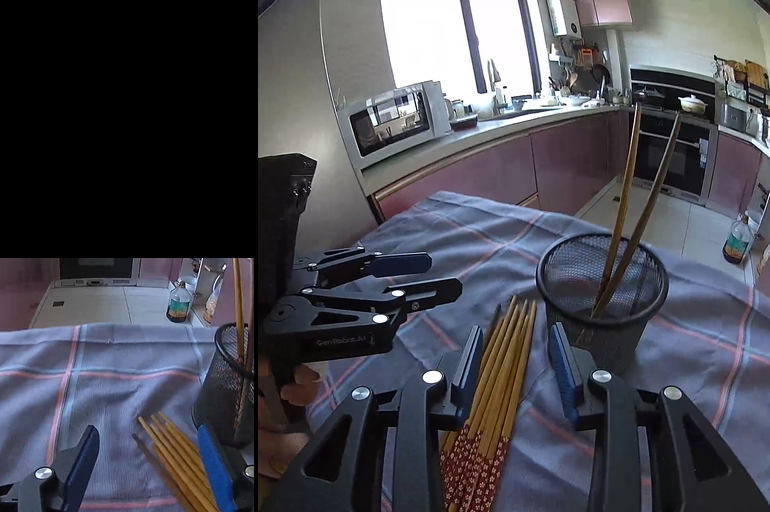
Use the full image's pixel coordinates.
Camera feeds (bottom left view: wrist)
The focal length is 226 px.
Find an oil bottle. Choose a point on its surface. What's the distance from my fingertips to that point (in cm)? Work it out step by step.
Where the fingertips would meet: at (147, 430), depth ≈ 13.1 cm
Oil bottle: at (177, 305), depth ≈ 173.2 cm
Ahead = object depth − fingertip depth = 173.2 − 13.1 = 160.1 cm
Right of the fingertips ≈ 23.7 cm
Down from the fingertips ≈ -55.8 cm
Distance = √(ahead² + right² + down²) = √(160.1² + 23.7² + (-55.8)²) = 171.2 cm
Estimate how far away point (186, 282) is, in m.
1.876
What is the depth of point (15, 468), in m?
0.160
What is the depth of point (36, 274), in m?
1.537
